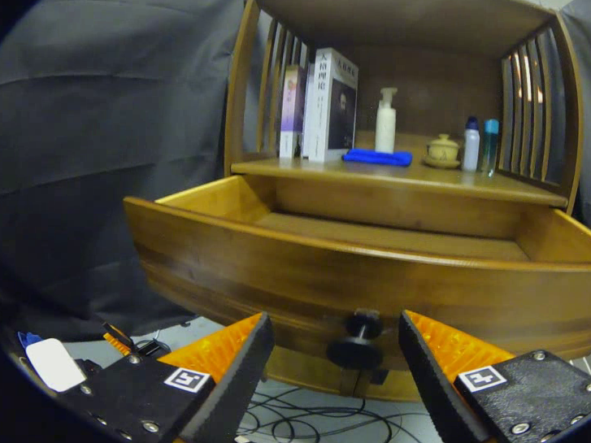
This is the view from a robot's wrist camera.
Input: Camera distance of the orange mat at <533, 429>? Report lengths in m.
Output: I can't answer that: there isn't an orange mat in the photo.
Input: quick q: the spot at <265, 84> farther from cam than the wooden cabinet drawer at <376, 284>? (yes/no)
Output: Yes
Input: Point to the blue cloth, then give the depth in m.
Output: <378, 157>, 0.502 meters
Input: Range to the white pump bottle? Report lengths in m.
Output: 0.516 meters
Input: Where in the image do you see the small lidded cup, and how far from the camera (in m)?
Output: <443, 149>, 0.470 meters
